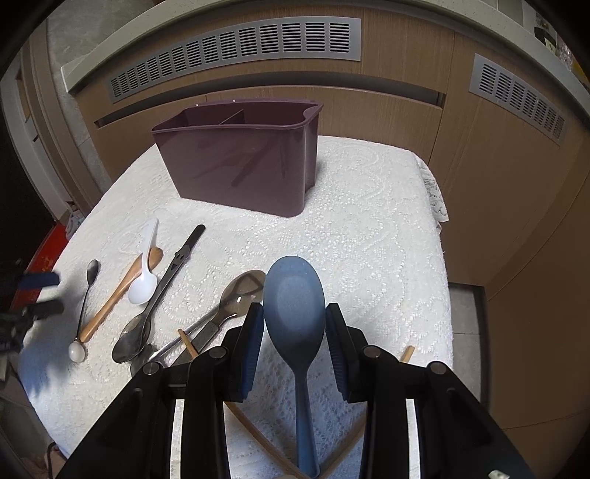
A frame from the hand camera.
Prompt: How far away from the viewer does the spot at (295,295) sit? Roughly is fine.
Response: 11 centimeters

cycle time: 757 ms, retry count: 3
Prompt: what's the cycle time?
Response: 757 ms

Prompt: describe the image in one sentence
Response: A gripper is over a table with a white lace cloth, with a blue spoon between its fingers, other spoons and utensils lying around, and a dark purple bin at the back.

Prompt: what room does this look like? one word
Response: kitchen

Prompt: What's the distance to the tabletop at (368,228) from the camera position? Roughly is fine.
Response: 23 centimeters

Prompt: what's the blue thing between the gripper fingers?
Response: a blue spoon

